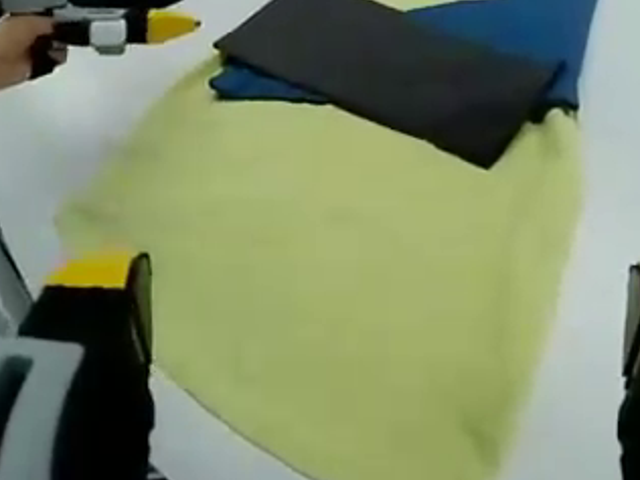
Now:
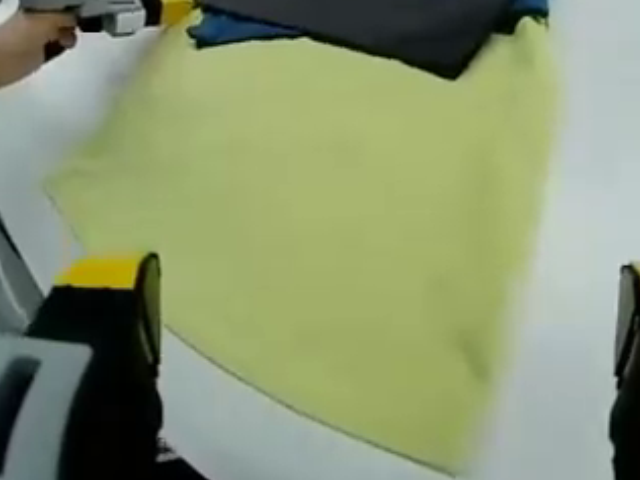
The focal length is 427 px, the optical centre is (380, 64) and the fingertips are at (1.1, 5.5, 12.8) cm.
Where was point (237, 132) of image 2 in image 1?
[253, 193]
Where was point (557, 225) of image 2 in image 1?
[565, 315]
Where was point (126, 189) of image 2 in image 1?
[134, 234]
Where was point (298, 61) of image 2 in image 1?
[322, 129]
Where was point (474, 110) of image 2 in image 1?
[500, 201]
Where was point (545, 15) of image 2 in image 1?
[576, 107]
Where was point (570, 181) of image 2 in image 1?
[581, 273]
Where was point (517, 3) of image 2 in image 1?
[551, 92]
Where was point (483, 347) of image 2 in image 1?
[491, 436]
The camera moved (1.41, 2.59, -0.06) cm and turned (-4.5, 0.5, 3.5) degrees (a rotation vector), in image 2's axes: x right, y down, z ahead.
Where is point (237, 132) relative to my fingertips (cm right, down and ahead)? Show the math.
Same point in image 1: (253, 193)
Lens distortion: too large to triangulate
Estimated depth ≈ 26.0 cm
Right of the camera ≈ -9.1 cm
Down from the camera ≈ 4.4 cm
From the fingertips = (right, down, depth) − fingertips = (-9.1, 4.4, 26.0) − (1.1, 5.5, 12.8) = (-10.2, -1.1, 13.2) cm
Between the fingers? no
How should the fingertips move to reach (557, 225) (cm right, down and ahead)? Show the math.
Same point in image 1: (565, 315)
Lens distortion: too large to triangulate
Estimated depth ≈ 16.2 cm
Right of the camera ≈ 7.6 cm
Down from the camera ≈ 6.9 cm
From the fingertips = (right, down, depth) − fingertips = (7.6, 6.9, 16.2) − (1.1, 5.5, 12.8) = (6.5, 1.4, 3.4) cm
Between the fingers? no
